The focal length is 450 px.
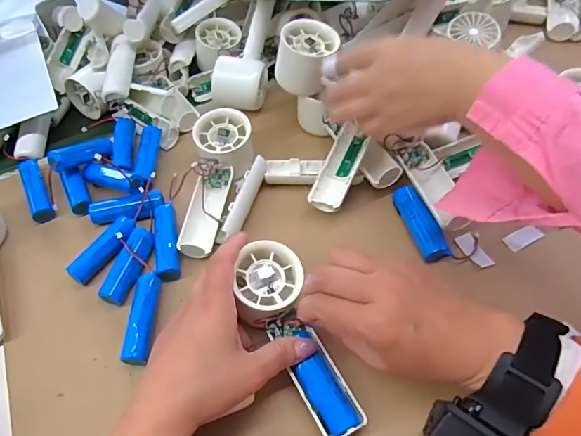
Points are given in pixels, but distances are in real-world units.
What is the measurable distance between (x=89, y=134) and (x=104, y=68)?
0.080 meters

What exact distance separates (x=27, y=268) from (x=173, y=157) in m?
0.190

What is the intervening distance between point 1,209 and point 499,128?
1.509 ft

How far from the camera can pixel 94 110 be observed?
53.9 cm

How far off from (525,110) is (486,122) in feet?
0.078

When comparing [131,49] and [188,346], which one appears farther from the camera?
[131,49]

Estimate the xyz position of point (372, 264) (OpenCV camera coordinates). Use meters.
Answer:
(0.054, 0.031, 0.317)

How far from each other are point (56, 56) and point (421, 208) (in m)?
0.456

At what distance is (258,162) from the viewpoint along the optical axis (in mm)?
449

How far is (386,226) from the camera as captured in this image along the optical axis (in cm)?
43.3

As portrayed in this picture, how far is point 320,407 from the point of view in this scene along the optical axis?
0.330 meters

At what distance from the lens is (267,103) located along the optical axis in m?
0.532

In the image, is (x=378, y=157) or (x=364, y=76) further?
(x=378, y=157)

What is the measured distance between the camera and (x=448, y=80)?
346 millimetres

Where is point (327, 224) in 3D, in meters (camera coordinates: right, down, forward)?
(0.032, 0.006, 0.424)

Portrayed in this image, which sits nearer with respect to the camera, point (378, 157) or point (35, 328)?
point (35, 328)

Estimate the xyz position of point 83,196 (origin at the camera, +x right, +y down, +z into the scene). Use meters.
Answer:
(-0.209, -0.022, 0.432)

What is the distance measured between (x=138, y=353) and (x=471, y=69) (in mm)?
328

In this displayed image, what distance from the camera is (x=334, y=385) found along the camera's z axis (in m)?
0.335

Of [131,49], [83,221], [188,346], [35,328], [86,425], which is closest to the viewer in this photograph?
[188,346]

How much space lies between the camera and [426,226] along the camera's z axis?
42.1 cm

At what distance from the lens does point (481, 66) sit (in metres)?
0.339

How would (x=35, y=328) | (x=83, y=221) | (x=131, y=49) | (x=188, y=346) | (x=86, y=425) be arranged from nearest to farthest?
1. (x=188, y=346)
2. (x=86, y=425)
3. (x=35, y=328)
4. (x=83, y=221)
5. (x=131, y=49)
